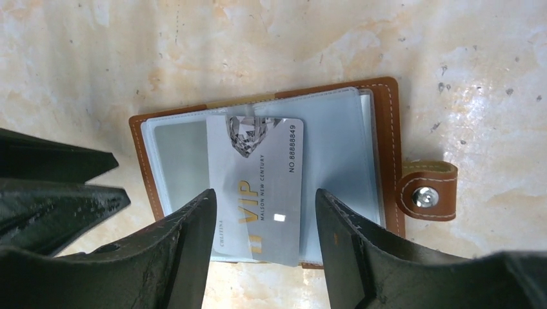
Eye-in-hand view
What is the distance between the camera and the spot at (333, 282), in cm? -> 10.9 centimetres
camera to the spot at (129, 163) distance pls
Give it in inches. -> 8.0 inches
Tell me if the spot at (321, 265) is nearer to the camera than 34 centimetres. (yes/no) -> yes
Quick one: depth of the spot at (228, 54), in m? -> 0.153 metres
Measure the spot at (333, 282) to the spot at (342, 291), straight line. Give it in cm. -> 1.3 centimetres
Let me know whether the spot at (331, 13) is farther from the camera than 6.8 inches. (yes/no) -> no
